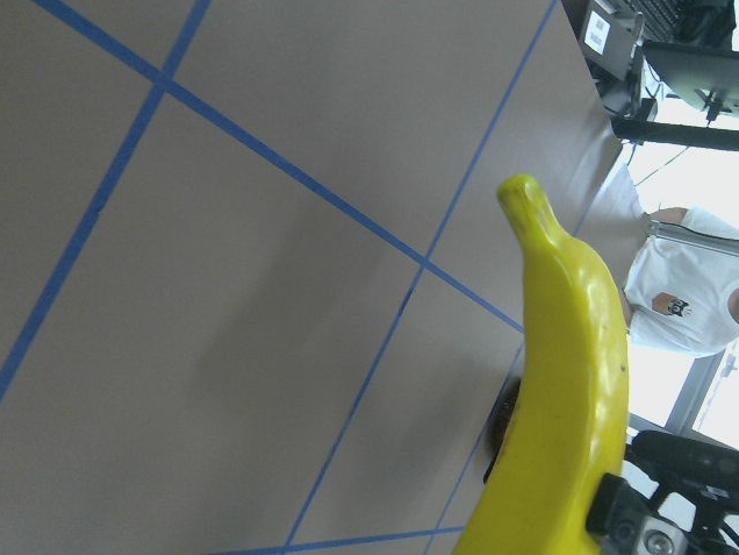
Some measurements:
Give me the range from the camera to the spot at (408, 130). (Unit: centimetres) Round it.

63 centimetres

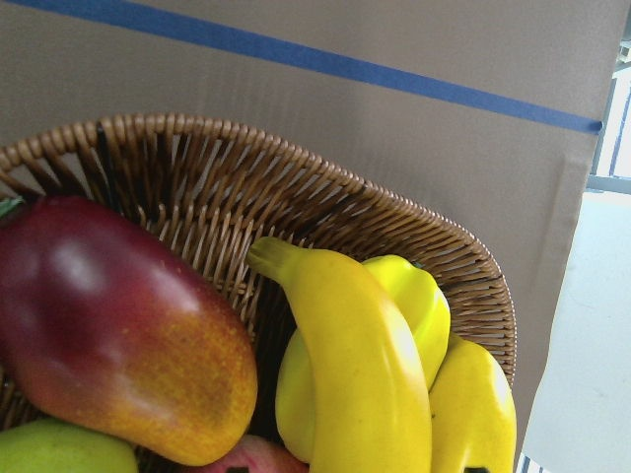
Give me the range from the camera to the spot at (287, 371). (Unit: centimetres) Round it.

20 centimetres

